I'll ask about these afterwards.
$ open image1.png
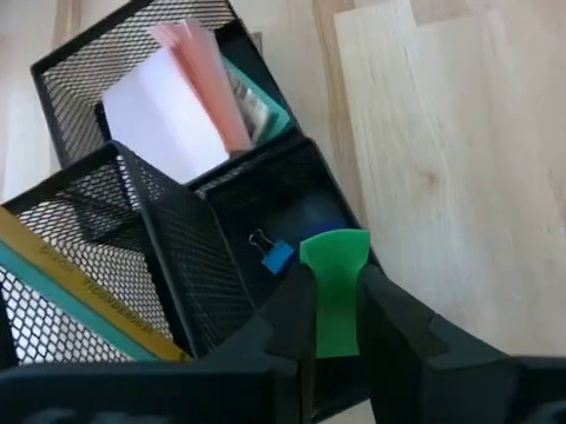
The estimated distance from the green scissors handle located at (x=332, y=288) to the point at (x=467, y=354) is 5 cm.
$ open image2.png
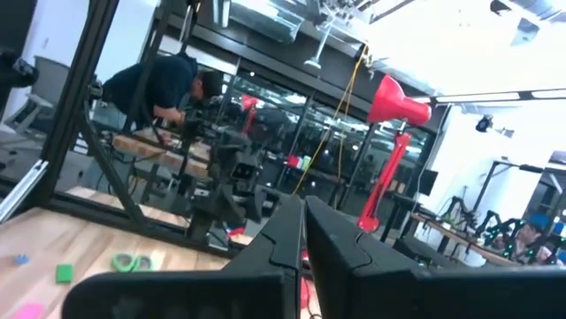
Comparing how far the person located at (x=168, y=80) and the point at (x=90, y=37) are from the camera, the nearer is the point at (x=90, y=37).
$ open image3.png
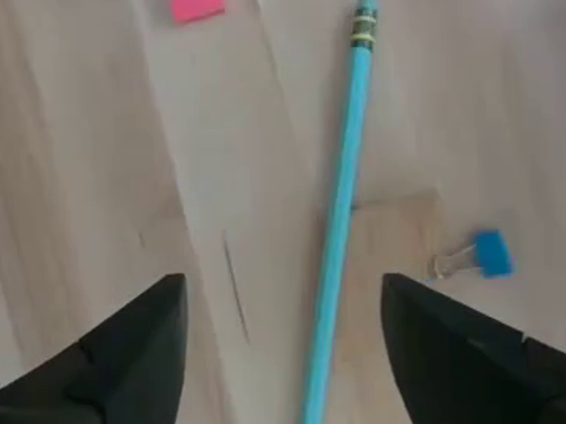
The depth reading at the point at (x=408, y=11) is 19 cm.
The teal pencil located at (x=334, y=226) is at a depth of 18 cm.
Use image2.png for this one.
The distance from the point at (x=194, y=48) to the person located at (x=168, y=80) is 258 cm.
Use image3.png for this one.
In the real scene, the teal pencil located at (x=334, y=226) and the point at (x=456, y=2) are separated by 9 cm, point to point.
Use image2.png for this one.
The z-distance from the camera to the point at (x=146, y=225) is 70 cm.
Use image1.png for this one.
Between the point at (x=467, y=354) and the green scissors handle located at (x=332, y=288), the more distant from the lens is the green scissors handle located at (x=332, y=288).
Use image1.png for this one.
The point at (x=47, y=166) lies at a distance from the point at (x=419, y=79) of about 23 cm.
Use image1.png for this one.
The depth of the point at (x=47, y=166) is 24 cm.
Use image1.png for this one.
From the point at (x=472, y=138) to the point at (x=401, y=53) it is 6 cm.
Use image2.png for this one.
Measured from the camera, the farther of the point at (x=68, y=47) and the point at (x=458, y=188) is the point at (x=458, y=188).
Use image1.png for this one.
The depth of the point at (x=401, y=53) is 21 cm.
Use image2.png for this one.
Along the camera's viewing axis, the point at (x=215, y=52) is 417 cm out.
